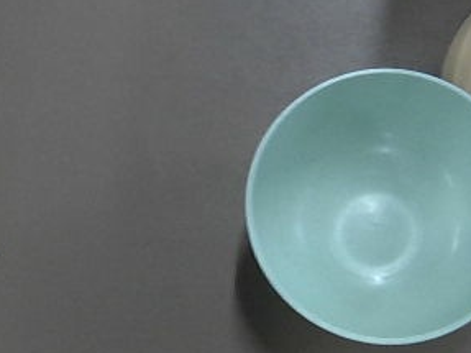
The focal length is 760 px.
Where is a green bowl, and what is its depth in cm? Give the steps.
Pixel: (388, 199)
Edge pixels: (388, 69), (388, 343)
Size in pixels = 343 - 69 = 274 px
True size ≈ 13.3 cm
Depth = focal length · true size / size in pixels = 760 · 13.3 / 274 = 36.9 cm
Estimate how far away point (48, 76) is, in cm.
42.8
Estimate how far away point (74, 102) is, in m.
0.425
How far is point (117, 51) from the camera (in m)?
0.431
